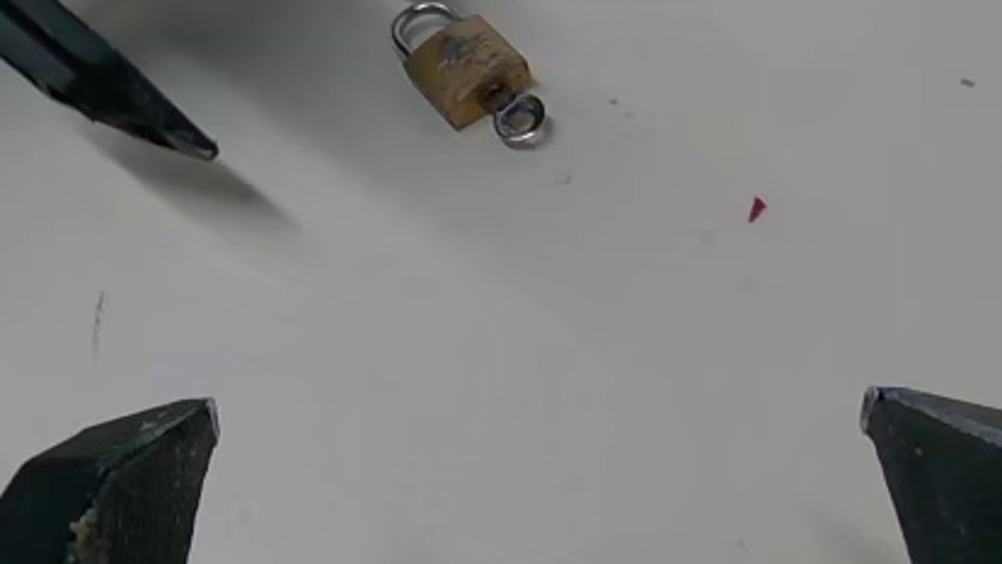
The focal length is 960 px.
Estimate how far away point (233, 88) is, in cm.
25.2
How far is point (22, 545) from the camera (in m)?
0.067
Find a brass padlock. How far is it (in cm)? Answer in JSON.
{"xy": [465, 66], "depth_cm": 22.7}
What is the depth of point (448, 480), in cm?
18.4
